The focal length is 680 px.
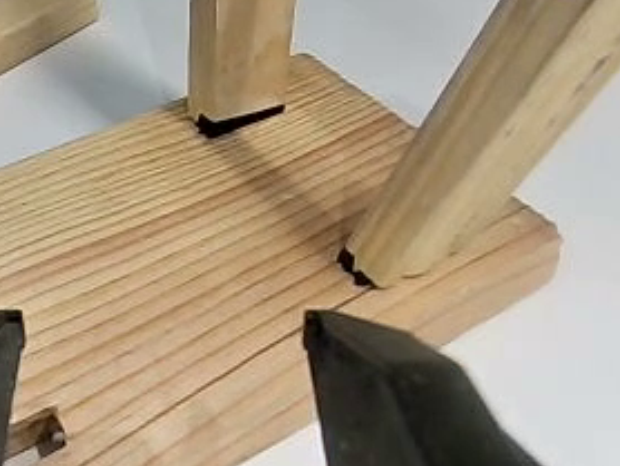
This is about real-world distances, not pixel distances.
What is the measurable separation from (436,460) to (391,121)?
0.198 m

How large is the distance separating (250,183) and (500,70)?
9.4 centimetres

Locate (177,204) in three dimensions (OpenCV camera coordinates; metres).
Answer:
(-0.043, -0.009, 0.215)

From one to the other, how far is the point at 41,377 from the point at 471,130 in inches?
4.73

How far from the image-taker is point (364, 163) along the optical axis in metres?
0.235

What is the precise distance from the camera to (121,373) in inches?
6.60

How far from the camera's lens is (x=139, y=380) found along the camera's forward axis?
0.167 m

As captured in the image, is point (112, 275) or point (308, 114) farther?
point (308, 114)

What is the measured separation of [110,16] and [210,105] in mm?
142

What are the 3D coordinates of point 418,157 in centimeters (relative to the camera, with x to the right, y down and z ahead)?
(2.5, -1.8, 17.3)

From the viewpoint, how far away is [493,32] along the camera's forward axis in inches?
5.95

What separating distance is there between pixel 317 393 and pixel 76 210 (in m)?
0.134

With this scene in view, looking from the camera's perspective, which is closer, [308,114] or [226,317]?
[226,317]

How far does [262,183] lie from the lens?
0.738 ft

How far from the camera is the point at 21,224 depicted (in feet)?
0.668

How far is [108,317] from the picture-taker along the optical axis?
18.0 cm

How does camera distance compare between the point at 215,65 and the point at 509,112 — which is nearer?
the point at 509,112

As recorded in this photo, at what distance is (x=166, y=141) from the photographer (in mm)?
236

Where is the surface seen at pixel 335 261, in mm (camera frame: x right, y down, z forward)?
(7, 9, 203)

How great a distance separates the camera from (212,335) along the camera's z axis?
179 mm

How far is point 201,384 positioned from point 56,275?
0.191 feet
